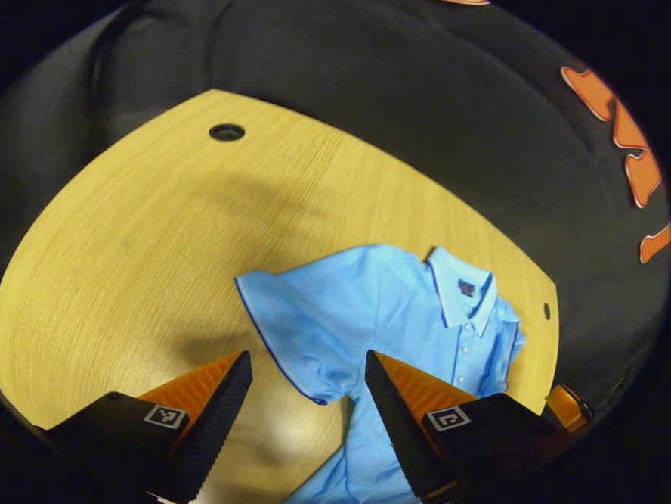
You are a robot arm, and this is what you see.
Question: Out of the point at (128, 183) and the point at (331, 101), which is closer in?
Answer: The point at (128, 183)

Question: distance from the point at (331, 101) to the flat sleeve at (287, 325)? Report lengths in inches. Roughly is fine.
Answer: 16 inches

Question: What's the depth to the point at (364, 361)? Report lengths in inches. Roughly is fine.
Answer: 9 inches

